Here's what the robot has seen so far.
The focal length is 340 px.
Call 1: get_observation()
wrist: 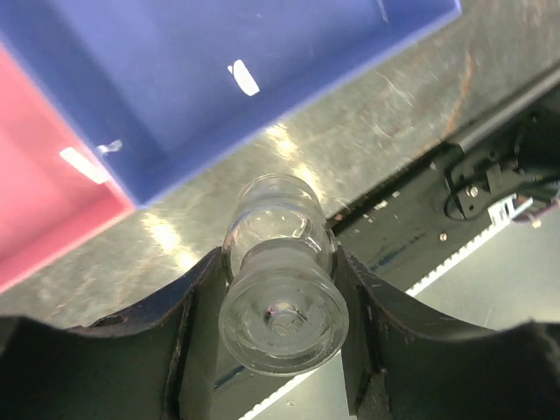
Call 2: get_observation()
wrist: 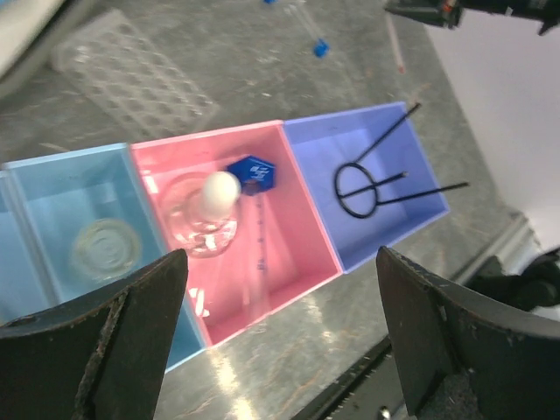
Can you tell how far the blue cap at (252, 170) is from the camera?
Roughly 34.7 centimeters from the viewpoint.
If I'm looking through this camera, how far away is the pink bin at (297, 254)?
Depth: 38.5 centimeters.
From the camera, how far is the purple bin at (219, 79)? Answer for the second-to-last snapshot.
Approximately 24.0 centimeters.
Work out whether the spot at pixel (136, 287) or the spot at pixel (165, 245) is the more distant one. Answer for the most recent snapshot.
The farther one is the spot at pixel (165, 245).
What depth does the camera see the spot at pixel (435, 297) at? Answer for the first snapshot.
It's 40.4 centimeters away.
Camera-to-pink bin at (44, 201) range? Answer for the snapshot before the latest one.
23.1 centimeters or so.
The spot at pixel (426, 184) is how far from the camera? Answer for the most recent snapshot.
The camera is 48.4 centimeters from the spot at pixel (426, 184).
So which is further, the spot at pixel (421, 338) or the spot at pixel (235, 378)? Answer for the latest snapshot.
The more distant is the spot at pixel (235, 378).
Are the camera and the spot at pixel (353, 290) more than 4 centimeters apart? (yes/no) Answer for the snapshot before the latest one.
Yes.
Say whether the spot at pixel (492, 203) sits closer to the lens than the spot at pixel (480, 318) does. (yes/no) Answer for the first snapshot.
Yes.
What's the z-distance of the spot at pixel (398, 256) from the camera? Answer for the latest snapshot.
About 12.3 centimeters.
